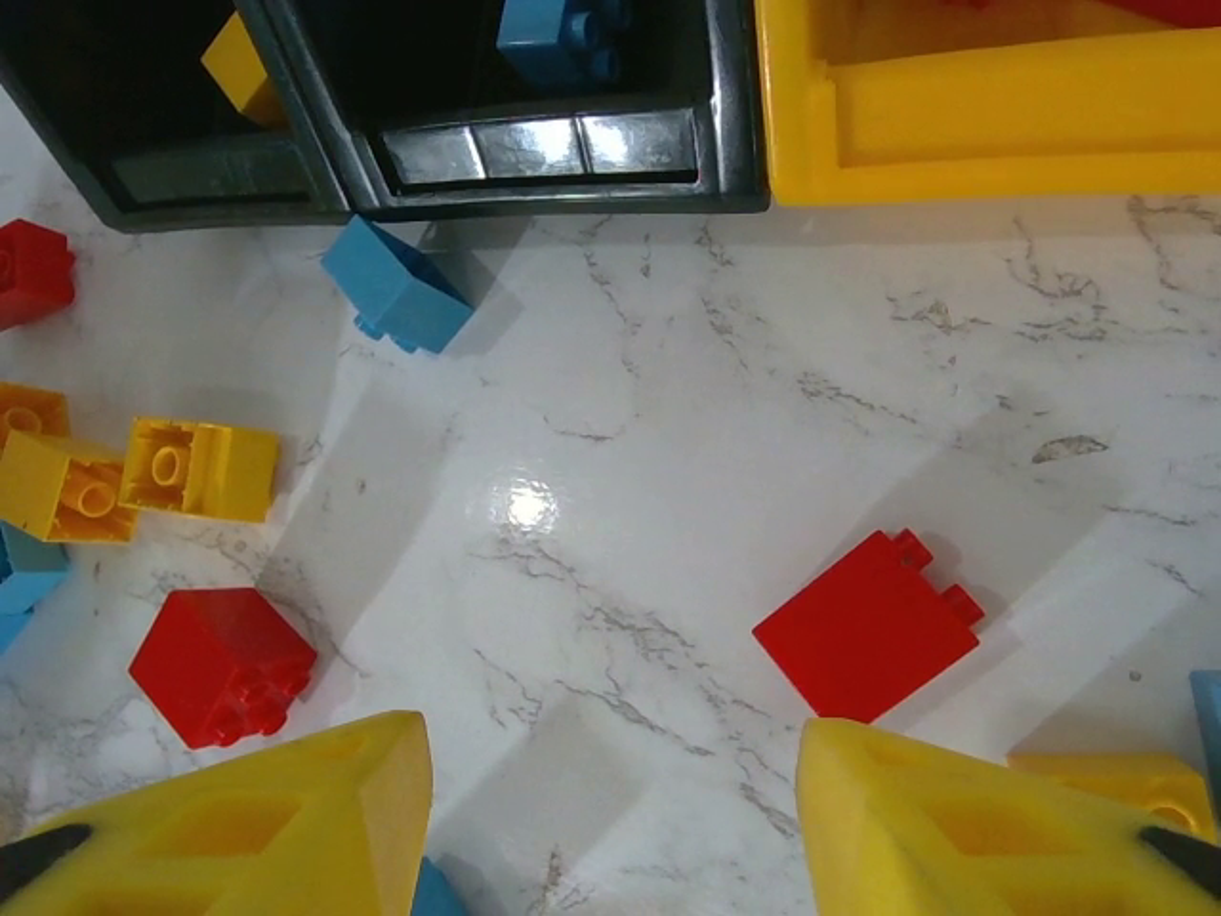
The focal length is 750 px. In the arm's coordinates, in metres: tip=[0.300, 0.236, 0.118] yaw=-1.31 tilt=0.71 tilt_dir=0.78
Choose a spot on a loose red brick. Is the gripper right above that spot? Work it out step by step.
Loose red brick: pixel (869, 623)
Going straight down, the gripper lands at: (783, 675)
Error right in the image ~ 0.022 m
Error up in the image ~ 0.014 m
Image right, in the arm's axes = (cos(yaw), sin(yaw)) = (cos(-1.31), sin(-1.31)) = (0.258, -0.966)
Image up, in the arm's axes = (-sin(yaw), cos(yaw)) = (0.966, 0.258)
Move = error right * image right + error up * image up = 0.022 * (0.258, -0.966) + 0.014 * (0.966, 0.258) = (0.019, -0.018) m
New position = tip + move = (0.300, 0.236) + (0.019, -0.018) = (0.319, 0.218) m
Length of the move = sqrt(0.019**2 + (-0.018)**2) = 0.026 m
Lined up (within 0.02 m)? 0.026 >= 0.02, so no
